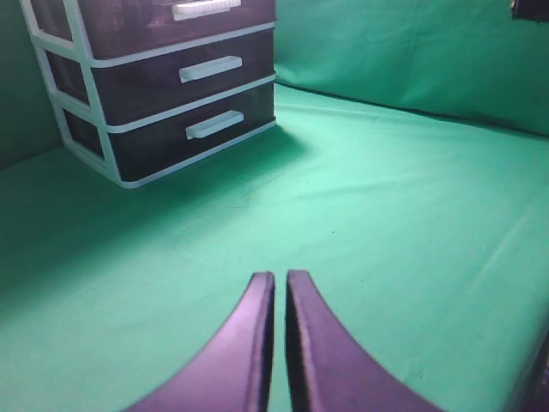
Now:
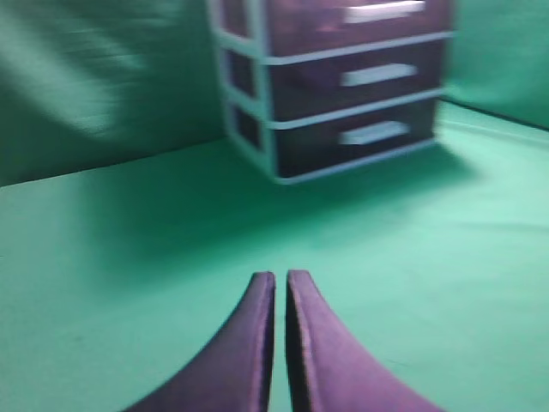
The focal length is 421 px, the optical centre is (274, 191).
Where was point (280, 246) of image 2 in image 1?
[135, 251]
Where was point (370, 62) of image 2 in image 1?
[199, 57]
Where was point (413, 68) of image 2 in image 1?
[245, 59]
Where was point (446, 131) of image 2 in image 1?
[282, 113]
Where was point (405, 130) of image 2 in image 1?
[245, 117]
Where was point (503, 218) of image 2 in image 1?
[332, 187]
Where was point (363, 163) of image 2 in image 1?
[211, 154]
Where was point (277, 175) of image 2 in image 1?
[123, 180]
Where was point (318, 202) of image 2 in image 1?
[171, 199]
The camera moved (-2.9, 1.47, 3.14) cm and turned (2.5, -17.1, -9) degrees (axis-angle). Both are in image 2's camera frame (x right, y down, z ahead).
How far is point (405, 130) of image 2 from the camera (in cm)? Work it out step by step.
In image 1: (245, 117)
Lens distortion: small
With the camera's turn undone = (245, 117) rotated by (-2.5, 17.1, 9) degrees = (383, 140)
Shift in x = 383 - 405 = -22 px
Pixels from centre = 383 - 274 = 109 px
Depth = (focal length * move right - pixels from centre * move ahead) / shift = (421 * (-2.9) - 109 * 3.14) / (-22) = (-1220.9 - 342.26) / (-22) = -1563.16 / (-22) = 71.1 cm
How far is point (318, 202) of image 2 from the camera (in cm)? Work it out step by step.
In image 1: (171, 199)
Lens distortion: small
With the camera's turn undone = (171, 199) rotated by (-2.5, 17.1, 9) degrees = (297, 211)
Shift in x = 297 - 318 = -21 px
Pixels from centre = 297 - 274 = 23 px
Depth = (focal length * move right - pixels from centre * move ahead) / shift = (421 * (-2.9) - 23 * 3.14) / (-21) = (-1220.9 - 72.22) / (-21) = -1293.12 / (-21) = 61.6 cm
